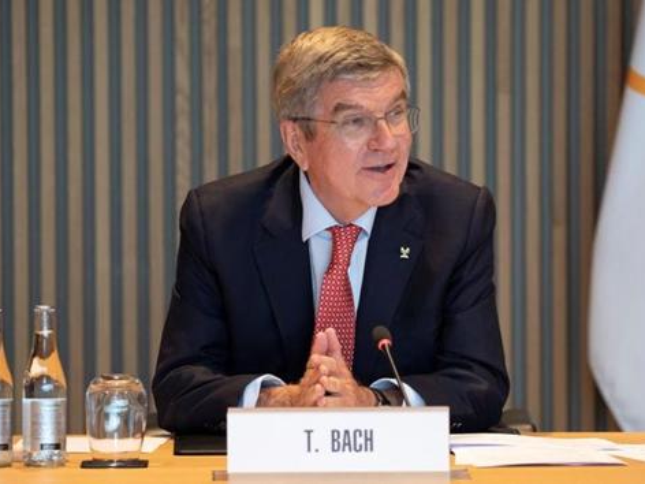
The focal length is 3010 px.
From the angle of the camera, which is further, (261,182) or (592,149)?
(592,149)

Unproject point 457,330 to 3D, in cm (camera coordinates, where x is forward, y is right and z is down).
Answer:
(666, 30, 20)

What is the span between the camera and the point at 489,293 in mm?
6886

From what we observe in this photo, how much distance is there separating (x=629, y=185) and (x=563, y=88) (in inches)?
36.4

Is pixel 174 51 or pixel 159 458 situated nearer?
pixel 159 458

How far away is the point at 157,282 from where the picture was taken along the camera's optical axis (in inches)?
400

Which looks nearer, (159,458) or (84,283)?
(159,458)

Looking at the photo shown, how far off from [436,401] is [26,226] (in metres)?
4.28

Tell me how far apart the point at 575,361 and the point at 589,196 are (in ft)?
1.94

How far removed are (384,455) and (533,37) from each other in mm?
5680

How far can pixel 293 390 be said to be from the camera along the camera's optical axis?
6064 mm

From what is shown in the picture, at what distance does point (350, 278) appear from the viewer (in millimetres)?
6722

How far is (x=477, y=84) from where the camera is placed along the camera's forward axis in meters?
10.3

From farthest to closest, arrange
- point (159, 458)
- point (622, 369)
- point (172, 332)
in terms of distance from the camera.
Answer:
point (622, 369)
point (172, 332)
point (159, 458)

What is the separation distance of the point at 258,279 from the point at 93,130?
352 centimetres

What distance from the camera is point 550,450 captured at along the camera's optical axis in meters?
5.30

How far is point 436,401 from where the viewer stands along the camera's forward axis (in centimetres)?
611

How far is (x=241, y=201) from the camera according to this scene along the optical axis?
694 cm

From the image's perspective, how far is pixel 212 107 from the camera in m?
10.1

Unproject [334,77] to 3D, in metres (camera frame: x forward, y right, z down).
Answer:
(6.56, 0.03, -0.36)

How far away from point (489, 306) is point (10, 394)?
2024 mm

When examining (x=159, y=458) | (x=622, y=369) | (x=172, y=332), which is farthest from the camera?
(x=622, y=369)

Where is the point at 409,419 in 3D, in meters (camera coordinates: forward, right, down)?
(4.67, 0.13, 0.28)
